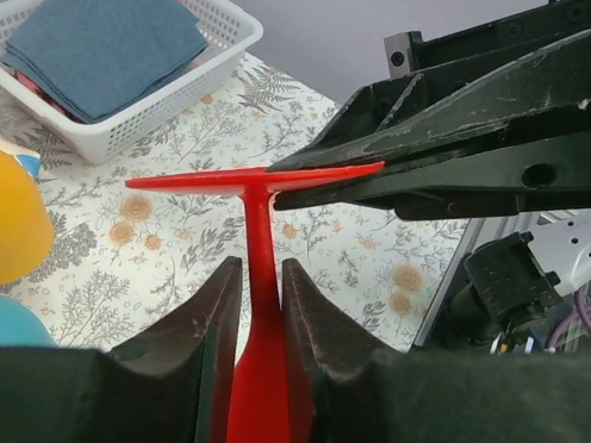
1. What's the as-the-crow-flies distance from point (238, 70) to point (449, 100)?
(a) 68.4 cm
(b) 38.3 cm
a
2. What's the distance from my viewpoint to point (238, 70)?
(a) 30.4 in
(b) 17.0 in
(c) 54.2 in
a
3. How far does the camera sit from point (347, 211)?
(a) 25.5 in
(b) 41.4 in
a
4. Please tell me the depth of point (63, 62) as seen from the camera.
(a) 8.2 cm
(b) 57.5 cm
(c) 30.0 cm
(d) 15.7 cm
b
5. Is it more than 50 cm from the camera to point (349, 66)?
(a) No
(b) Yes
b
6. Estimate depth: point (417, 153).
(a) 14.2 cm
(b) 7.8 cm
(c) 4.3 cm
a
